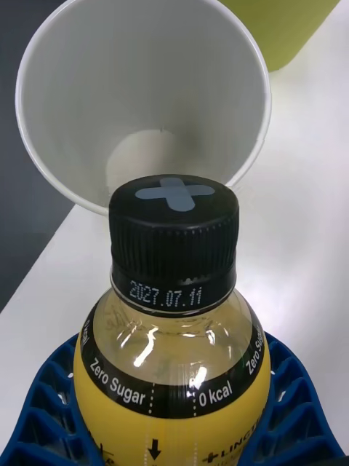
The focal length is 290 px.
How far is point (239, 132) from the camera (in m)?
0.288
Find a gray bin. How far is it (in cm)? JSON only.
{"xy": [145, 95], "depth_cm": 38.8}
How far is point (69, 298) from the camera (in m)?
0.437
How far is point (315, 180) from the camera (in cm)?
46.7
